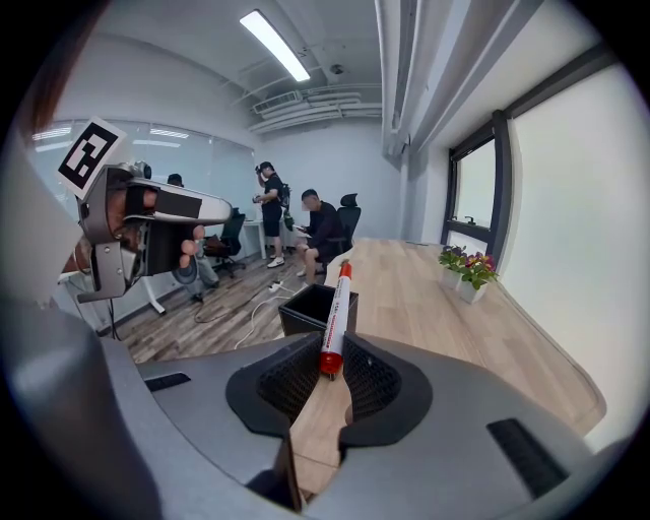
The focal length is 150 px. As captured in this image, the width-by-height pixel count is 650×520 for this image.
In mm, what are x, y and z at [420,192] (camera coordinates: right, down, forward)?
(1140, -856, 1725)

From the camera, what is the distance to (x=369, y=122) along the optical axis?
7.124 feet

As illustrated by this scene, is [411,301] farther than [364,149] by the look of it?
No

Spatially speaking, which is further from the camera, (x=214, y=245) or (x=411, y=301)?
(x=214, y=245)

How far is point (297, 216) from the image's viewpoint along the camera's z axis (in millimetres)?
3143

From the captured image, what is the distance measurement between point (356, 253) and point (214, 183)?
280.2 cm

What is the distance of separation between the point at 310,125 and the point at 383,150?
5.204 ft

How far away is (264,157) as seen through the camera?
114.38 inches

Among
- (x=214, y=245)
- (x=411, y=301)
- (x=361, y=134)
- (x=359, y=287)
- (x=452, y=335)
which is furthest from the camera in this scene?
(x=361, y=134)

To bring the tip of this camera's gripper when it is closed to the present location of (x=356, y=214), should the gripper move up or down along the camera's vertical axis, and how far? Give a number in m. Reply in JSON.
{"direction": "up", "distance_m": 0.581}

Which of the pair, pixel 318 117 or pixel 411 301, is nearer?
pixel 411 301

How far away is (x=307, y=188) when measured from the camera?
9.468 feet

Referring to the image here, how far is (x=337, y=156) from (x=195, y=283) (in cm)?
303.7

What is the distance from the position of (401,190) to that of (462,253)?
2069 mm

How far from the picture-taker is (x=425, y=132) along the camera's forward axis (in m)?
1.333

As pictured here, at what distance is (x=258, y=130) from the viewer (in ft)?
7.805

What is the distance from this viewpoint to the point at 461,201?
1.264 meters

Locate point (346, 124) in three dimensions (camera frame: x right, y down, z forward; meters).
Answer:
(0.265, -2.484, 2.287)

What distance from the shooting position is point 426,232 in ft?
5.325

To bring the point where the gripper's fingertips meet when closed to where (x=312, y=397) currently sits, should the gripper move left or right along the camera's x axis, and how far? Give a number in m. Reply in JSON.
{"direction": "left", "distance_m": 0.022}

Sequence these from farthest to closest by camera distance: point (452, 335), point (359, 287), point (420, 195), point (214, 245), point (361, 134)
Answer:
1. point (361, 134)
2. point (214, 245)
3. point (420, 195)
4. point (359, 287)
5. point (452, 335)

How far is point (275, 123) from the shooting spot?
2252 millimetres

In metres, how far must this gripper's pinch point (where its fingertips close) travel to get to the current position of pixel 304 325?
0.088

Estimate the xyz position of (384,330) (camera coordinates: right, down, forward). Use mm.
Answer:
(112, 155, 303)

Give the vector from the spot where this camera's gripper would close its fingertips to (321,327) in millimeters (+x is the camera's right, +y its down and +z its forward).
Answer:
(-6, 27, 63)

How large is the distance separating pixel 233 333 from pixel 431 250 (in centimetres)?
171.0

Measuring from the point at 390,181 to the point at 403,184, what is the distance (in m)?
0.469
